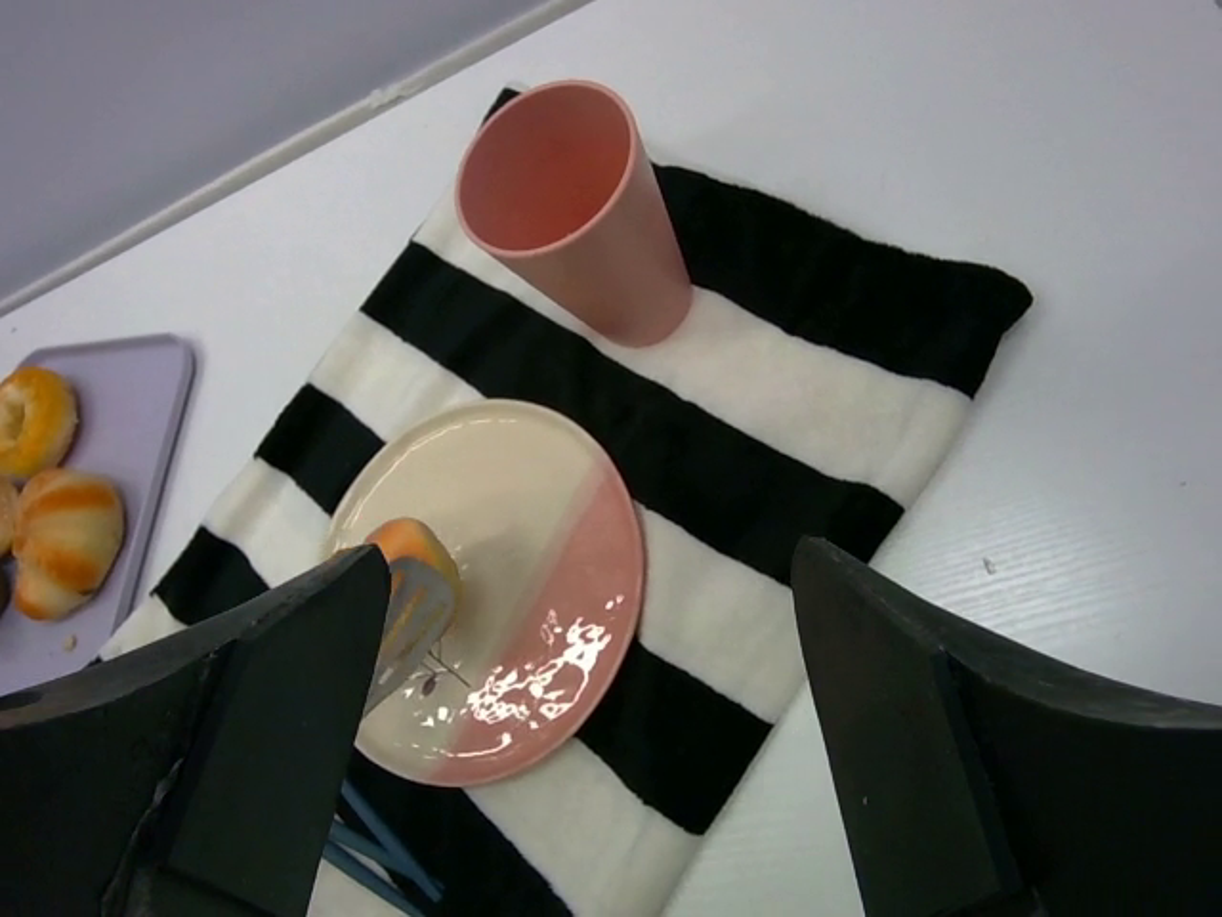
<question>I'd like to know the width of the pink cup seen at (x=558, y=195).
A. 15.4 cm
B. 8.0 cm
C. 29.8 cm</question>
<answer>B</answer>
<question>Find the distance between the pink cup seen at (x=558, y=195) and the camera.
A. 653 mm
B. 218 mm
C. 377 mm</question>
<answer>C</answer>
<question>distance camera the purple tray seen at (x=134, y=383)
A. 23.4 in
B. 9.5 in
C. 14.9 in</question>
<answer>A</answer>
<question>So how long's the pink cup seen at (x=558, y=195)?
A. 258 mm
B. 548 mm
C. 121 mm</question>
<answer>C</answer>
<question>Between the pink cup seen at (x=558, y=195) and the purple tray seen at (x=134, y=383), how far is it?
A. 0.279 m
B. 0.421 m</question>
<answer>B</answer>
